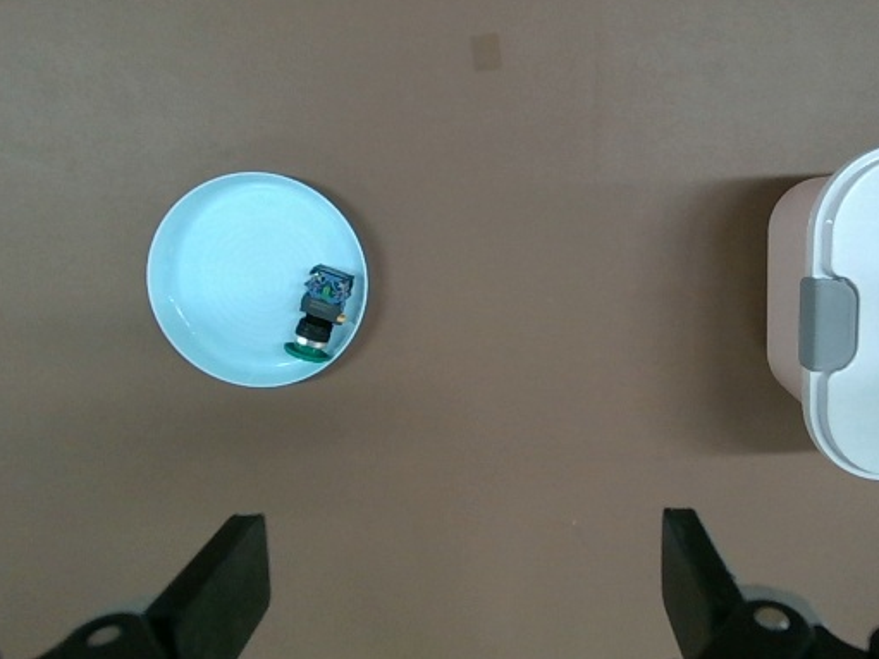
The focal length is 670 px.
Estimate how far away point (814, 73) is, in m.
0.57
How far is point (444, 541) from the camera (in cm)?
61.9
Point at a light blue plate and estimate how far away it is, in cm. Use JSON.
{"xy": [239, 241], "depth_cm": 57.3}
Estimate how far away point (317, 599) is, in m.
0.62
